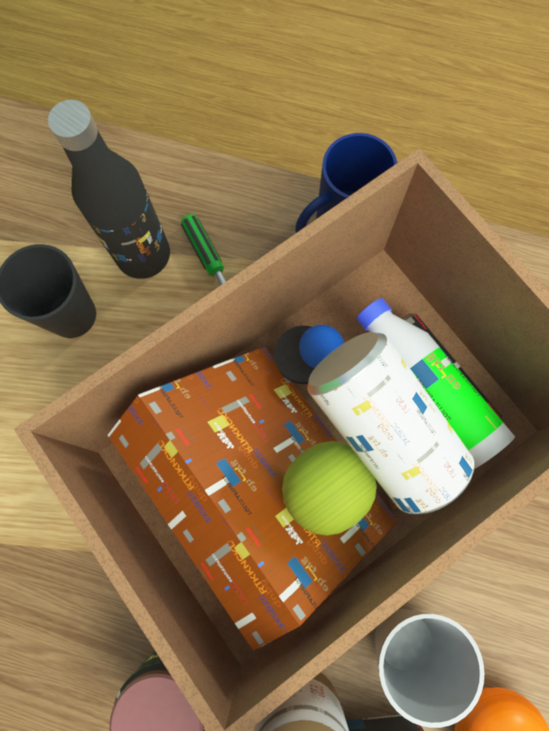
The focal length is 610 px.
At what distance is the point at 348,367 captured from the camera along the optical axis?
399 millimetres

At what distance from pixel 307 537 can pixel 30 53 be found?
1885mm

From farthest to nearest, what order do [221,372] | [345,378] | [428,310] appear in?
[428,310] → [221,372] → [345,378]

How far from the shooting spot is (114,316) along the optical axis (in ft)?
2.094

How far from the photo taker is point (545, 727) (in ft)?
1.622

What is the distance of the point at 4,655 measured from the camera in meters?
0.564

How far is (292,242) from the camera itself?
472mm

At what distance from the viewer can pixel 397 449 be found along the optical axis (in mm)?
406

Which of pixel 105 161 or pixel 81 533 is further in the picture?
pixel 105 161

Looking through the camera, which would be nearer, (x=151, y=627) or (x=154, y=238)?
(x=151, y=627)

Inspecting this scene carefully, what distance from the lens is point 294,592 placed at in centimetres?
43.3

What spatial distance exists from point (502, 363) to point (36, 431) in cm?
41.5

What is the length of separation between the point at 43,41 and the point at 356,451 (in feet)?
6.246

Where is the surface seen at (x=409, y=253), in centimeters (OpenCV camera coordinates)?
(13.4, -11.0, 60.0)

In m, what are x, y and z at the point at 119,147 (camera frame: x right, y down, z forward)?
(-0.174, -0.246, 0.686)

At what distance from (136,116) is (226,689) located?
65.77 inches

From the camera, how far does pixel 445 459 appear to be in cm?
41.4

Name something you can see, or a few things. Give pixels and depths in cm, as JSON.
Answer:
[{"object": "cup", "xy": [45, 290], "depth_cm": 61.5}, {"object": "screwdriver", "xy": [203, 247], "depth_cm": 63.5}]
